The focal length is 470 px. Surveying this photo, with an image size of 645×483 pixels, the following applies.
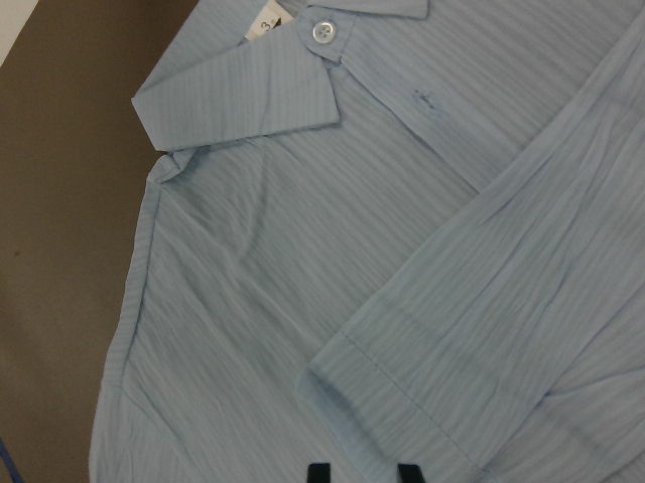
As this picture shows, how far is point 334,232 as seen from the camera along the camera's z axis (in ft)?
0.803

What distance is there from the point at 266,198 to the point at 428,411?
0.139m

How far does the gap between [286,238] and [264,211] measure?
0.068 ft

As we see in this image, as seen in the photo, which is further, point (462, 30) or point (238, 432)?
point (238, 432)

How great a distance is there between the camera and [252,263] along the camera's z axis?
26.4 cm

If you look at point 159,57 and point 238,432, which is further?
point 159,57

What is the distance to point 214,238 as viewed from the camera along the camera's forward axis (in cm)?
27.5

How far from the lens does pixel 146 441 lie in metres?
0.296

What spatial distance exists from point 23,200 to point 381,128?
0.274 metres

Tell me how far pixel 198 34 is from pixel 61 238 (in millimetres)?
170

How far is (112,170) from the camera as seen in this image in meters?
0.307

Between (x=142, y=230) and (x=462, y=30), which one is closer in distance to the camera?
(x=462, y=30)

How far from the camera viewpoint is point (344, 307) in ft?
0.796

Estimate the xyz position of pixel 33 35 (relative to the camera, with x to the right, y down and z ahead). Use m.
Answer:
(-0.211, -0.149, 0.338)

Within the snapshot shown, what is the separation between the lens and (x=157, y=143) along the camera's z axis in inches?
11.32

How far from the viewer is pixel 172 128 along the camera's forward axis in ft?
0.929

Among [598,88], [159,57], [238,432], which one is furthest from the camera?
[159,57]

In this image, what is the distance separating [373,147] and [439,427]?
0.140 meters

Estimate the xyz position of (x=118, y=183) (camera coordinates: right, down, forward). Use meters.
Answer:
(-0.135, -0.037, 0.305)

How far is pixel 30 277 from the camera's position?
13.38 inches

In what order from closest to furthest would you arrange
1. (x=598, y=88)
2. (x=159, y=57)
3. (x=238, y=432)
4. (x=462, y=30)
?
(x=598, y=88) < (x=462, y=30) < (x=238, y=432) < (x=159, y=57)

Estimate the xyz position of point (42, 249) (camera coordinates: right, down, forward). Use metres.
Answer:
(-0.202, 0.006, 0.334)

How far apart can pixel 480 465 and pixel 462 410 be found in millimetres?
25
